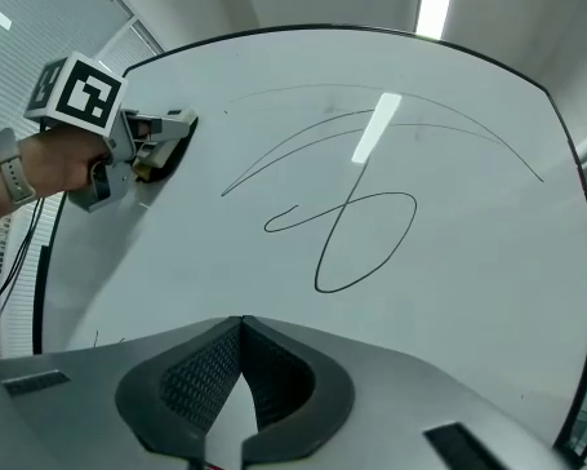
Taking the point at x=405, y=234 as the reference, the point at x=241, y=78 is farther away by 5.6 centimetres.
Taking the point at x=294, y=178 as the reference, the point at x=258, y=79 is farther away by 3.5 centimetres.
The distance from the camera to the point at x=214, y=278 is 21.4 centimetres.
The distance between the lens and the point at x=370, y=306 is 20.1 centimetres.
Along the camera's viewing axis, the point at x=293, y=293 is 20.7 centimetres out.
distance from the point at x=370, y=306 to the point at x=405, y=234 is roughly 8.6 centimetres
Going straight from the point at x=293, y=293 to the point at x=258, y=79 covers 32.9 centimetres.
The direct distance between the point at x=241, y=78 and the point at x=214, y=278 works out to 32.8 centimetres.
